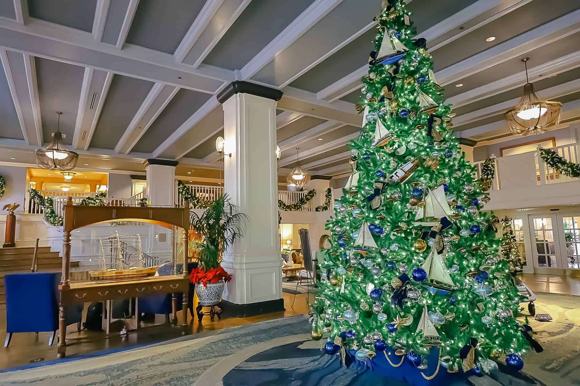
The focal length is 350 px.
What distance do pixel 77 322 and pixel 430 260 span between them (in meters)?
4.11

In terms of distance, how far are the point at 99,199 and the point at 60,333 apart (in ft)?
27.1

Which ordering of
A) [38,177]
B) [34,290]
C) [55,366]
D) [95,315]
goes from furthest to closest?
[38,177] > [95,315] > [34,290] > [55,366]

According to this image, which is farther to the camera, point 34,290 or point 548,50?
point 548,50

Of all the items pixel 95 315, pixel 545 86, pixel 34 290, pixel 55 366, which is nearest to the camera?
pixel 55 366

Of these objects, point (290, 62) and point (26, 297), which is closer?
point (26, 297)

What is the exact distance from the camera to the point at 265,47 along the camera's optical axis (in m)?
4.86

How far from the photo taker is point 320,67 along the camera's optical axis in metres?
5.45

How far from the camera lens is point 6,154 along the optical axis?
9.84 meters

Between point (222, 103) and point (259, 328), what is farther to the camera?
point (222, 103)

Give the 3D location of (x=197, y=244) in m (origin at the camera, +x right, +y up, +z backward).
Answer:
(-1.39, -0.78, -5.20)

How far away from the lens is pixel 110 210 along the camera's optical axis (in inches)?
166

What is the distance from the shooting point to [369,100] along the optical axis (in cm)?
279

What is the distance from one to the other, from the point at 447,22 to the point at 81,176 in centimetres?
1657

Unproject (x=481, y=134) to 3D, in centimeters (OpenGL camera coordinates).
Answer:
(487, 150, -878)

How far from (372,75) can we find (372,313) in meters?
1.86

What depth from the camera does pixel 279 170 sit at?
13727 mm

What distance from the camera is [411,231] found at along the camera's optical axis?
7.88 ft

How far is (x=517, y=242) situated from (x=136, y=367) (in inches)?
460

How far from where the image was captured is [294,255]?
12742mm

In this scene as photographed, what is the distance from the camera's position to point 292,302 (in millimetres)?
6191

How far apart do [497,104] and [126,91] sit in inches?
296

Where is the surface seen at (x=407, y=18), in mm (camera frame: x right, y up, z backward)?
(981, 1459, -2875)
